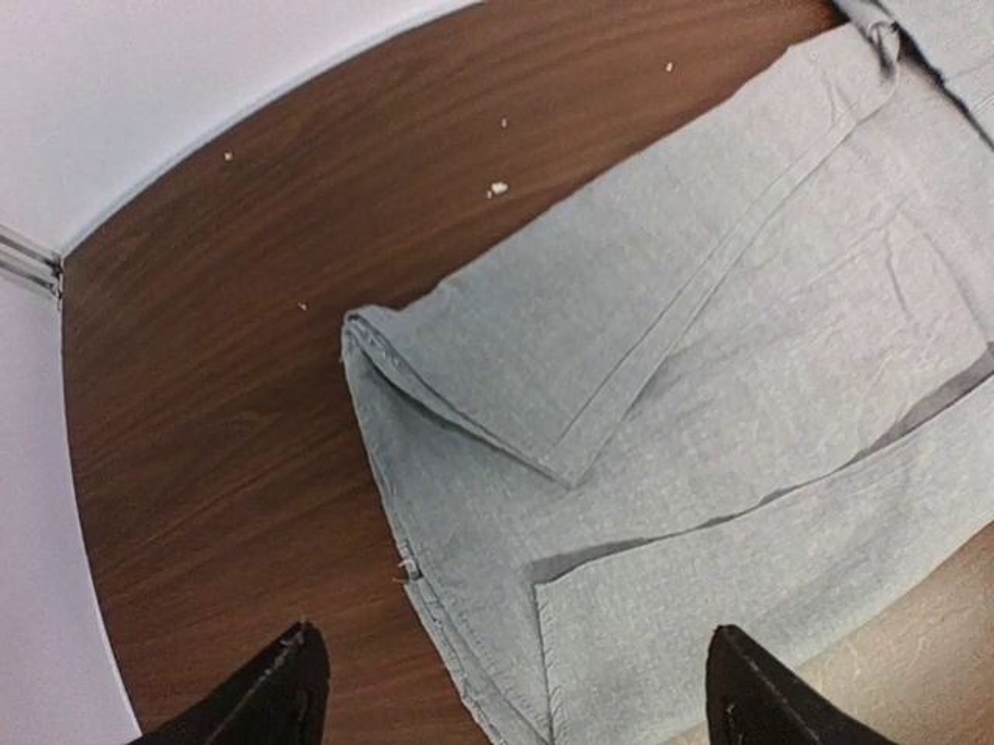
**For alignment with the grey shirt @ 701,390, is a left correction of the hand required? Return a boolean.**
false

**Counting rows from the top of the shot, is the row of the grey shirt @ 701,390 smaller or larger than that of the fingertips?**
smaller

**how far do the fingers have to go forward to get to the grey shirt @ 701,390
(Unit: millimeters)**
144 millimeters

